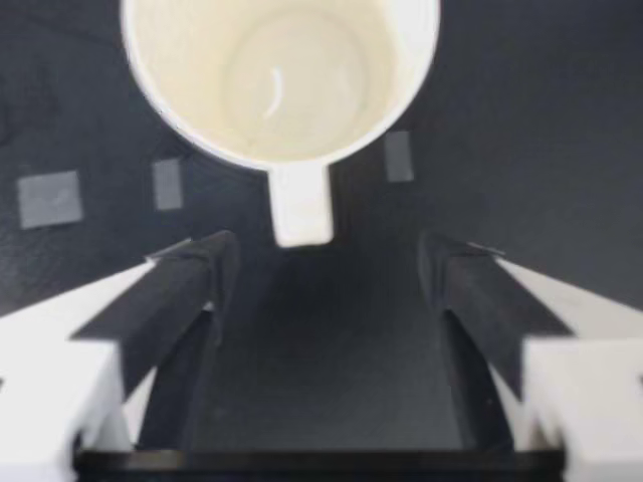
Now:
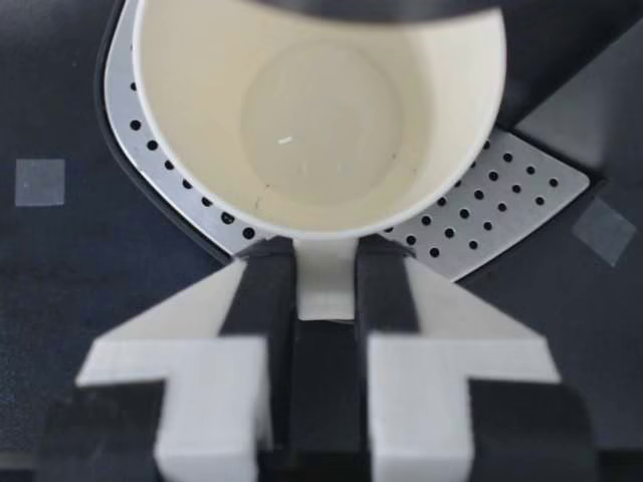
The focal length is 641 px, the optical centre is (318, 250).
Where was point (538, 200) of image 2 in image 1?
out of view
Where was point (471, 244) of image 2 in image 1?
out of view
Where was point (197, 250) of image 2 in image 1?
out of view
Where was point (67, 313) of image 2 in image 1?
out of view
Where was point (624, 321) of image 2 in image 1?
out of view
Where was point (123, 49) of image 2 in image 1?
out of view
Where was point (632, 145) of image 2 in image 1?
out of view
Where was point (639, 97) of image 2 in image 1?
out of view
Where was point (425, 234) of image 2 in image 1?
out of view
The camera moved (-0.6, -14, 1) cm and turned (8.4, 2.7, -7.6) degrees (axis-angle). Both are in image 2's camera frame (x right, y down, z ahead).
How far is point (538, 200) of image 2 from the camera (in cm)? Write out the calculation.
Match in image 1: out of view, so can't triangulate
Depth by eye: about 23.0 cm
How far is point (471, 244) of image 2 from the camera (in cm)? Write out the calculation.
Match in image 1: out of view, so can't triangulate
Depth by eye: about 22.8 cm
